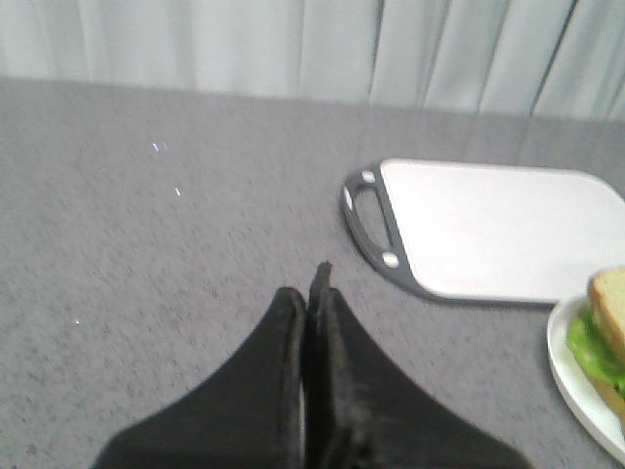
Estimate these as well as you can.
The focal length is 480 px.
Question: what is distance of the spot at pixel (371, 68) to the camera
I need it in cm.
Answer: 75.2 cm.

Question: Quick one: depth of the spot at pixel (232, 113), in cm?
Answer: About 71.0 cm from the camera.

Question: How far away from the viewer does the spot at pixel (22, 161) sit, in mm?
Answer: The spot at pixel (22, 161) sits about 552 mm away.

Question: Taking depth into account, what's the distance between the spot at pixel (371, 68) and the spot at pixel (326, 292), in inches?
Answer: 27.2 in or so.

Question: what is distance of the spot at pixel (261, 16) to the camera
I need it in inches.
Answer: Maybe 27.2 in.

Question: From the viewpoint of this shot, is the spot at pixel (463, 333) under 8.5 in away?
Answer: No.

